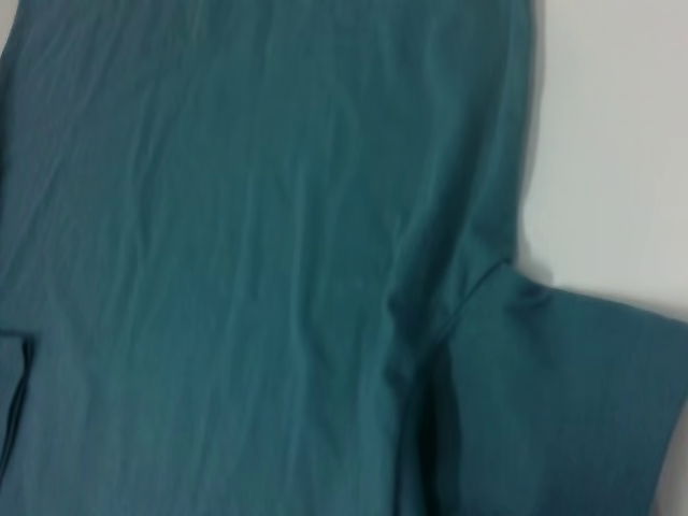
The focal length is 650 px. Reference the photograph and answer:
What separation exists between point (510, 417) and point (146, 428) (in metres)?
0.198

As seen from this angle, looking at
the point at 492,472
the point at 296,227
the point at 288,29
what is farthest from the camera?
the point at 288,29

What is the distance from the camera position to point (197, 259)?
0.363m

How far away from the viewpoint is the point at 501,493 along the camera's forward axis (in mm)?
223

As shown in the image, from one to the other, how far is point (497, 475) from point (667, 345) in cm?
7.1

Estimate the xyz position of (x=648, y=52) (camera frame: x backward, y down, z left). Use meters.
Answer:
(-0.247, -0.078, -0.112)

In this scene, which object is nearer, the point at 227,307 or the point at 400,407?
the point at 400,407

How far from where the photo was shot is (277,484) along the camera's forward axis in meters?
0.277

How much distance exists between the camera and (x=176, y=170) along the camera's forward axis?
16.01 inches

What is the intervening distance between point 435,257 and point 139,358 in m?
0.188

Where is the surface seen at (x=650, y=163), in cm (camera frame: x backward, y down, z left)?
(-23.3, -3.4, -10.6)

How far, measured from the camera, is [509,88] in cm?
27.7

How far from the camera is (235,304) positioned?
1.086 feet

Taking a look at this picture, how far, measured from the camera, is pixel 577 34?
0.880 feet

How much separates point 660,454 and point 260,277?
0.196 m

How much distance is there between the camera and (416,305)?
0.266 m

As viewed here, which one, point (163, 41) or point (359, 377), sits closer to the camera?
point (359, 377)

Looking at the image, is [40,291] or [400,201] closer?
[400,201]

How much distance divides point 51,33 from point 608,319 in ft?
1.894

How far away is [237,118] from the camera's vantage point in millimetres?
388

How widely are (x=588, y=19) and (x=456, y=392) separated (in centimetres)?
16.0

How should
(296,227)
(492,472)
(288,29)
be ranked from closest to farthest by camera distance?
(492,472), (296,227), (288,29)

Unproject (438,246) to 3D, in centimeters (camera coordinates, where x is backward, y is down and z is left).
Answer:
(-27.1, -0.6, -3.6)
